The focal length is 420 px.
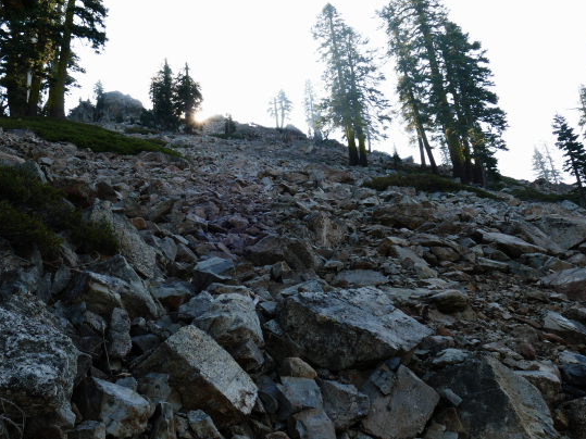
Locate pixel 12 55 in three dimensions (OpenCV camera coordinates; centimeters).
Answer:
(-1593, -931, 2159)

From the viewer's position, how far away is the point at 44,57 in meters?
24.8

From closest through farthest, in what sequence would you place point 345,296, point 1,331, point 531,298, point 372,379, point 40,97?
1. point 1,331
2. point 372,379
3. point 345,296
4. point 531,298
5. point 40,97

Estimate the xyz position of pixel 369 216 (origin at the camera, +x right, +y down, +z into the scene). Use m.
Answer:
(2.07, -0.09, 12.14)

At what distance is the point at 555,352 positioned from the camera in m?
5.85

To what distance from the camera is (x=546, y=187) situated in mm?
37356

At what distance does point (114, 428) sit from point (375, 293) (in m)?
4.12

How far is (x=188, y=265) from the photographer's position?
7220mm

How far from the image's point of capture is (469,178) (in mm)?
28972

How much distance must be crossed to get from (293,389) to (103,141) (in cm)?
1746

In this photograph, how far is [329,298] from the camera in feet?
18.8

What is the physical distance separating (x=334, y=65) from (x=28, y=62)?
23666 mm

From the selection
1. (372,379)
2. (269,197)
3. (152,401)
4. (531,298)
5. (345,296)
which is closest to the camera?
(152,401)

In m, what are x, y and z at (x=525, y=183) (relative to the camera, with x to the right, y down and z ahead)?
(19.53, -3.17, 38.64)

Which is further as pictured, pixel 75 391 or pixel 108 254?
pixel 108 254

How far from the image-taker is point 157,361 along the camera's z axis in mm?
4050

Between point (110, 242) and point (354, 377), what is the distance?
13.1 ft

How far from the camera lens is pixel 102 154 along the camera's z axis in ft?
54.5

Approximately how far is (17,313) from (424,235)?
833cm

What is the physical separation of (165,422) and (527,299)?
6.18 meters

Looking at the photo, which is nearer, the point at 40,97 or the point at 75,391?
the point at 75,391

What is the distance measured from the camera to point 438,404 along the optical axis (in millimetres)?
4705
